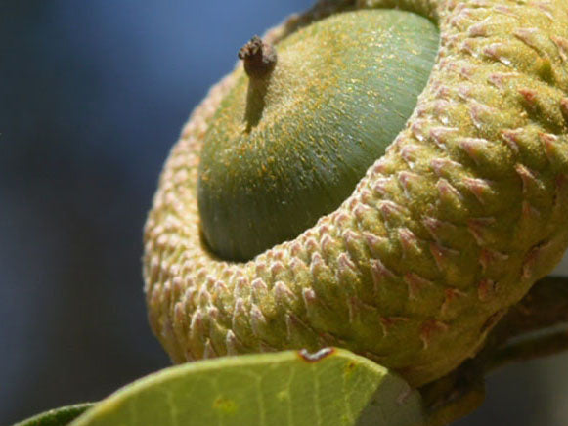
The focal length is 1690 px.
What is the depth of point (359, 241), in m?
0.07
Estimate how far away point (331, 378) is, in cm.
6.2
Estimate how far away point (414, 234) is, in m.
0.07
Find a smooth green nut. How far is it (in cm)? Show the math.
Location: (307, 125)
Edge pixels: (204, 238), (413, 13)
Size in the image = sqrt((413 - 204)**2 + (238 - 13)**2) = 307 px
True size ~ 1.3 cm
Depth = focal length * true size / size in the image = 1690 * 1.3 / 307 = 7.2 cm
